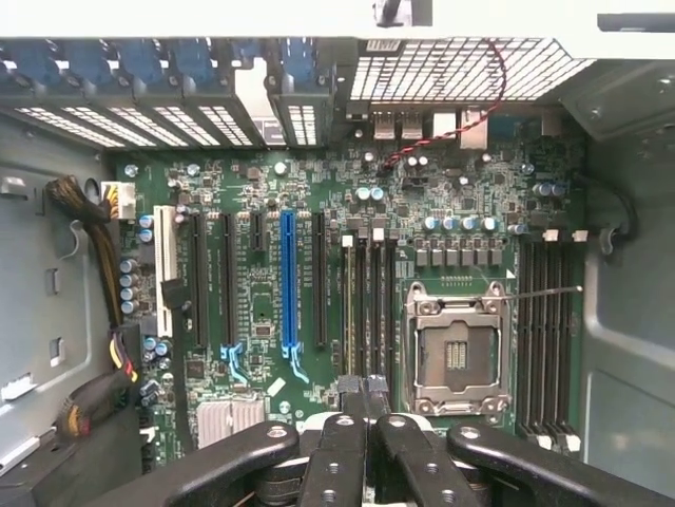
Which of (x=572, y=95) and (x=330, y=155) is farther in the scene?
(x=330, y=155)

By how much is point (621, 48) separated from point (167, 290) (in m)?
0.259

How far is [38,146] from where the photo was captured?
0.215m

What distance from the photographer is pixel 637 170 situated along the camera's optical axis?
247mm

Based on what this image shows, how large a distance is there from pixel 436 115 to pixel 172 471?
23.8cm

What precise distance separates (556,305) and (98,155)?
1.079 feet

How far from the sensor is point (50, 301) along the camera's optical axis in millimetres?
224

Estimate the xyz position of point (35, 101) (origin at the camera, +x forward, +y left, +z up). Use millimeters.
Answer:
(177, 130, 68)

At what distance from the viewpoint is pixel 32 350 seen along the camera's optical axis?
209 millimetres

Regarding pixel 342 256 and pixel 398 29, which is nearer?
pixel 398 29

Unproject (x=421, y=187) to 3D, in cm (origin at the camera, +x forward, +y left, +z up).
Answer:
(28.7, -5.9, 4.9)

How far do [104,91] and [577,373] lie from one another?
1.106 ft

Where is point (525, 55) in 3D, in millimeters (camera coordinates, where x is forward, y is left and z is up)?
(183, -84, 90)

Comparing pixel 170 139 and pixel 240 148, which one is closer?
pixel 170 139

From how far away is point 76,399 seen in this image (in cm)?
22.0

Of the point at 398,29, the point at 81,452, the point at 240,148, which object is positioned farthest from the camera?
the point at 240,148

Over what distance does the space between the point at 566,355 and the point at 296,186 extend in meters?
0.226

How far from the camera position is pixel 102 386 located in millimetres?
226

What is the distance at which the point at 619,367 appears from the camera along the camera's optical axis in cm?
26.4

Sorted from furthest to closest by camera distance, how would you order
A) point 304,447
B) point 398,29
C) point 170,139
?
point 170,139 → point 398,29 → point 304,447

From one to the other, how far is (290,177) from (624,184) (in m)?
0.215

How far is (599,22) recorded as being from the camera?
0.495 ft

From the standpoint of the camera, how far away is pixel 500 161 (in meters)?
0.289
